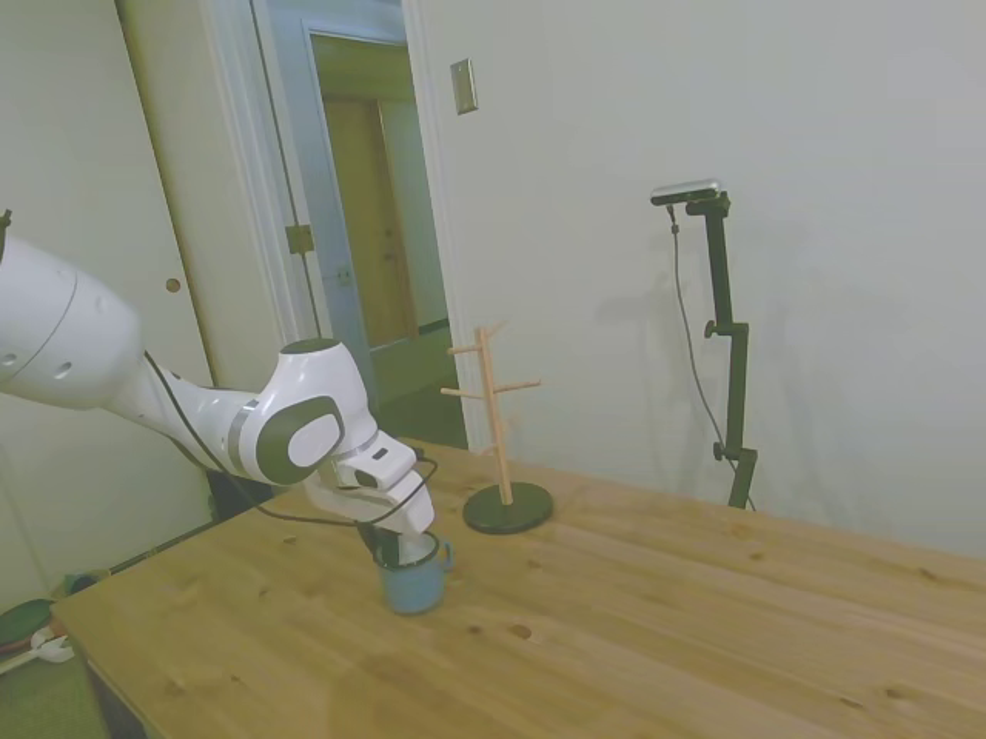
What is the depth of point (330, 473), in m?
0.73
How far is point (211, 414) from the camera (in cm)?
66.6
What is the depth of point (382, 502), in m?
0.75
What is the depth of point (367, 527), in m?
0.81
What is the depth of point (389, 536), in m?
0.81
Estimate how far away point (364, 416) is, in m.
0.73
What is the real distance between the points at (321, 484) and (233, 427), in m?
0.20
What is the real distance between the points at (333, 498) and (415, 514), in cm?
14.1
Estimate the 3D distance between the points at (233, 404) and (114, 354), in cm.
19.7
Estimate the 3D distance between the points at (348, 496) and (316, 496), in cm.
7.1
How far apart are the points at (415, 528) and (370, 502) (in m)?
0.07
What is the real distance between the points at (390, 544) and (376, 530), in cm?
3.4
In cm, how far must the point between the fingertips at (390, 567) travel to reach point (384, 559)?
2.9
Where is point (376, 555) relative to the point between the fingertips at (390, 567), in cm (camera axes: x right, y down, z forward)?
-1.6, -2.2, -1.7
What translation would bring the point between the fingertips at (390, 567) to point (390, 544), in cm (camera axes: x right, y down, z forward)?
0.5, -4.1, -2.9
